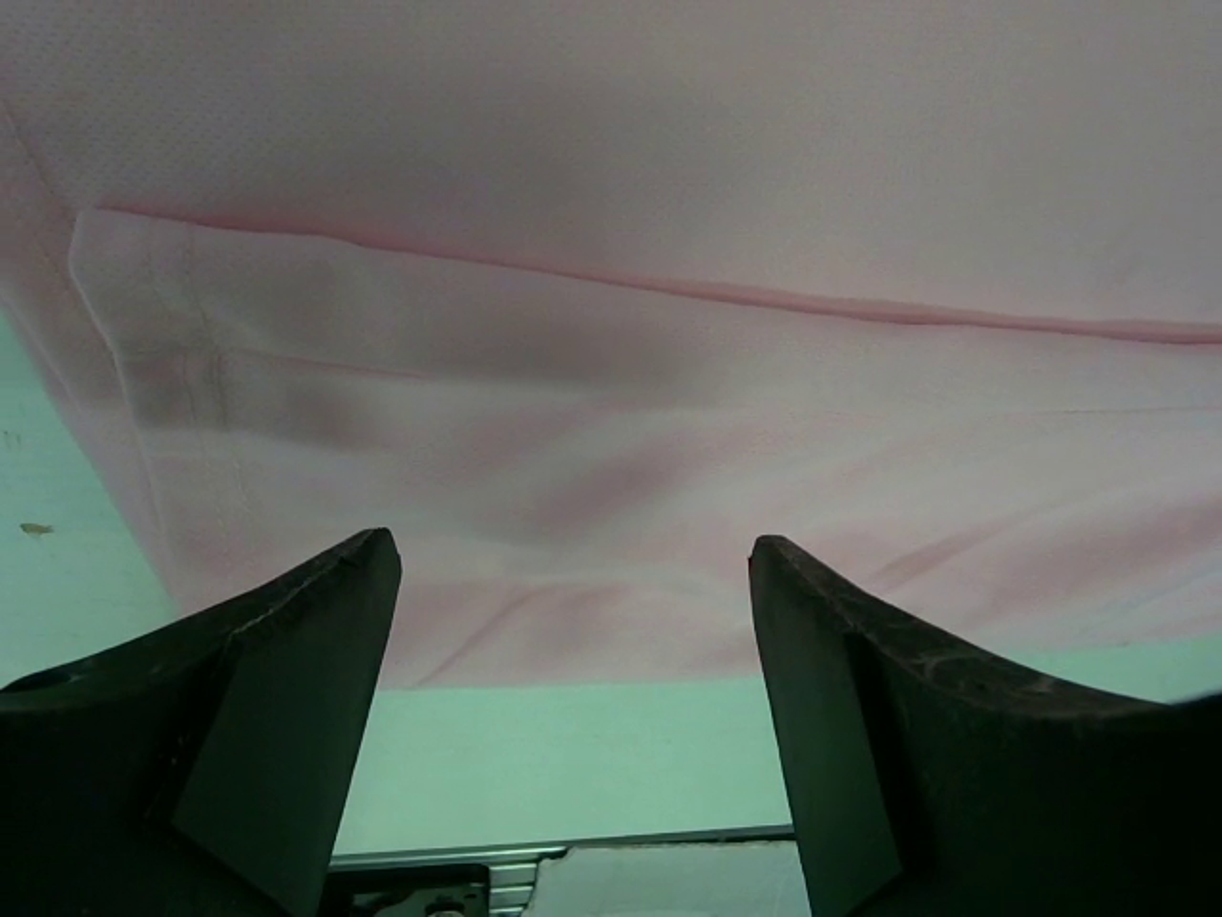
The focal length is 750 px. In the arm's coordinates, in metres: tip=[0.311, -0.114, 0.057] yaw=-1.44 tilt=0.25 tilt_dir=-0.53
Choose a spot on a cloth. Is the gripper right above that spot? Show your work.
Cloth: at (587, 297)
Spot straight below the gripper: (550, 433)
Error right in the picture ~ 0.009 m
Error up in the picture ~ 0.035 m
Picture right, in the arm's axes = (cos(yaw), sin(yaw)) = (cos(-1.44), sin(-1.44)) = (0.130, -0.991)
Picture up, in the arm's axes = (-sin(yaw), cos(yaw)) = (0.991, 0.130)
Move = error right * picture right + error up * picture up = 0.009 * (0.130, -0.991) + 0.035 * (0.991, 0.130) = (0.036, -0.004) m
Goal = tip + move = (0.311, -0.114) + (0.036, -0.004) = (0.347, -0.118) m
Length of the move = sqrt(0.036**2 + (-0.004)**2) = 0.036 m
Lined up (within 0.02 m)? 0.036 >= 0.02, so no
